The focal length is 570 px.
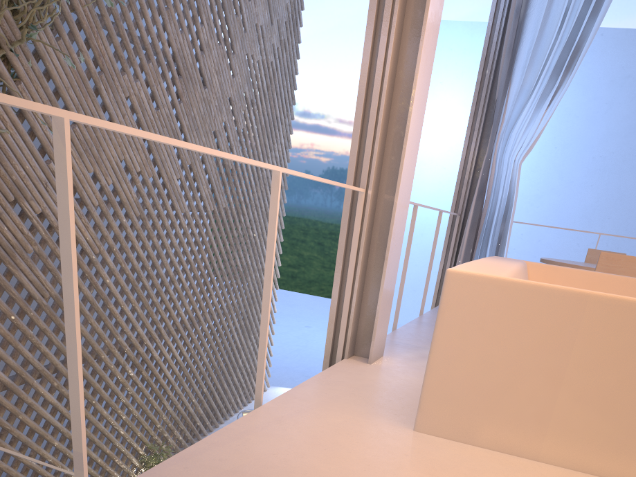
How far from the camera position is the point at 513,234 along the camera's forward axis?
9.36 metres

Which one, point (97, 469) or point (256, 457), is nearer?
point (256, 457)

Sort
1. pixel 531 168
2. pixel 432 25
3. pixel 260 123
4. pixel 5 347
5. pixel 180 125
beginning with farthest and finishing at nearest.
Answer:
pixel 531 168
pixel 260 123
pixel 180 125
pixel 5 347
pixel 432 25

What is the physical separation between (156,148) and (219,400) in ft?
6.65

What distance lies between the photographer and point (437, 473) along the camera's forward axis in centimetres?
99

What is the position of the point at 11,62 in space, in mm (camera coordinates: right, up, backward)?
(-1145, 601, -2563)

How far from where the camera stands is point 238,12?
4524 mm

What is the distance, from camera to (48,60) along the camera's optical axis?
2.74 metres

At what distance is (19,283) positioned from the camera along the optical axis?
2.61 meters

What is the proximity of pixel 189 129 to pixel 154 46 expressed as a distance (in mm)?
504

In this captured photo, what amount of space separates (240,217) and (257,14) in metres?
1.30

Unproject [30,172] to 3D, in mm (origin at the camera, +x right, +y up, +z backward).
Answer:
(-1167, 241, -2610)

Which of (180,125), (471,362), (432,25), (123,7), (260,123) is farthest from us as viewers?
(260,123)

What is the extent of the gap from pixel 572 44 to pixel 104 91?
2.26m

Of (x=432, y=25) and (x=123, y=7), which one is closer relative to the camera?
(x=432, y=25)

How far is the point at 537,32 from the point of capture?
3464 millimetres

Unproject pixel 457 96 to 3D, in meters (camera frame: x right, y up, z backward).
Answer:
(2.05, 1.91, -9.73)

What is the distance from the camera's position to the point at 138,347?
3.43m

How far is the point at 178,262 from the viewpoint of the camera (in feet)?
13.2

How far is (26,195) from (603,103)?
8.34m

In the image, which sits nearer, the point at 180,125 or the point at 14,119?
the point at 14,119

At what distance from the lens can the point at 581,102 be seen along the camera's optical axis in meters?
9.12

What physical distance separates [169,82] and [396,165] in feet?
7.24
